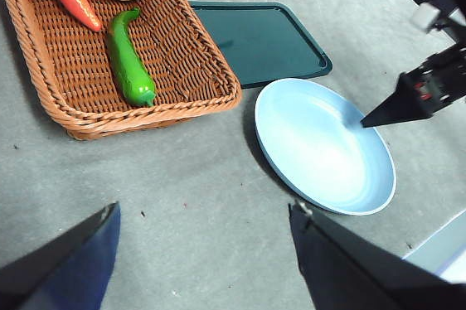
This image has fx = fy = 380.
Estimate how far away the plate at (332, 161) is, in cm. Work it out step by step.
Physical span ≈ 19.5 cm
Edges: (265, 89), (383, 207)
Span in the image = sqrt((383 - 265)^2 + (207 - 89)^2) = 167 px
Depth = focal length * physical span / span in the image = 380 * 19.5 / 167 = 44.4 cm
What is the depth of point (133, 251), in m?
0.31
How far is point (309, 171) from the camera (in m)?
0.45
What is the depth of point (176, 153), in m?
0.38
